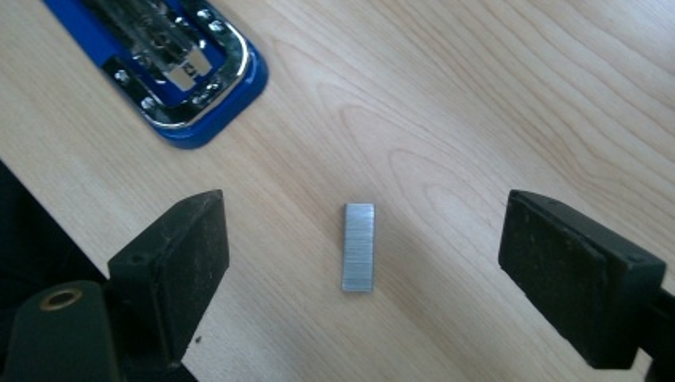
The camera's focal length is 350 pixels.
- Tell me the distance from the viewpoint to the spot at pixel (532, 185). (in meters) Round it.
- I'd estimate 0.15 meters.
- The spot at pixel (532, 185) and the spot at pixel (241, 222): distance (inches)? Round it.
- The distance is about 5 inches.
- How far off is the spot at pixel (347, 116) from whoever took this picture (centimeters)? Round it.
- I'd say 16 centimeters.
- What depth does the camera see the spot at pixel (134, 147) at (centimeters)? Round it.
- 16 centimeters from the camera.
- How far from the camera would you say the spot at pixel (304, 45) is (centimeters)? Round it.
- Its depth is about 16 centimeters.
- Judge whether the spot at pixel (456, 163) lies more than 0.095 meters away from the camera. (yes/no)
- yes
